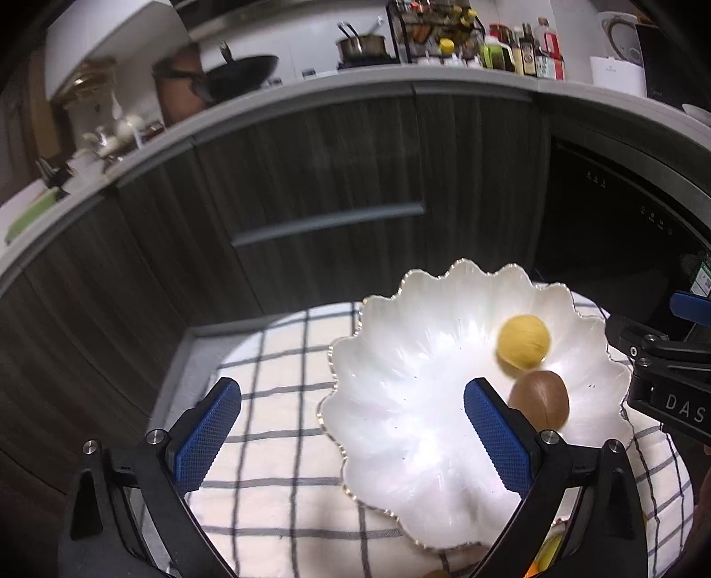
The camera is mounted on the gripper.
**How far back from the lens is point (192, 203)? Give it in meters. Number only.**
0.677

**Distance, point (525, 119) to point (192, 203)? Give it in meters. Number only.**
1.002

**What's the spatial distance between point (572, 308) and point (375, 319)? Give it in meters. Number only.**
0.219

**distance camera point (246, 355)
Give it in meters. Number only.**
0.340

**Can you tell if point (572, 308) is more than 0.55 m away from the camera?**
No

